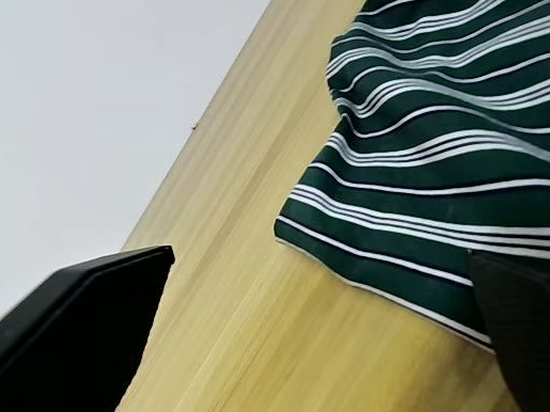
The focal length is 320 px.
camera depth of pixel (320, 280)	17.9 centimeters
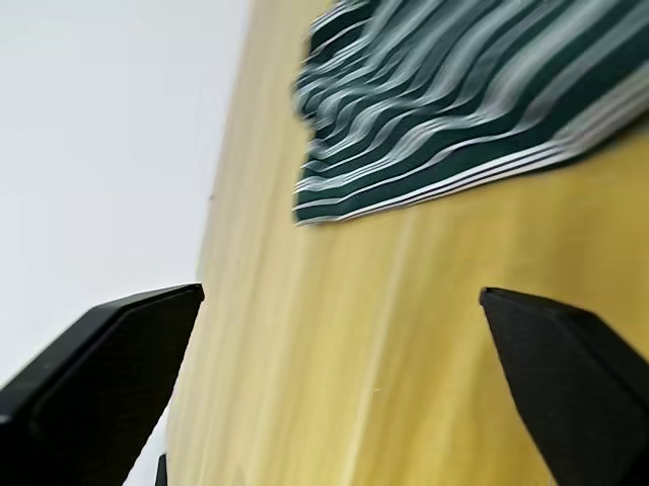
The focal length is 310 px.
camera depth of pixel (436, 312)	16.7 centimeters
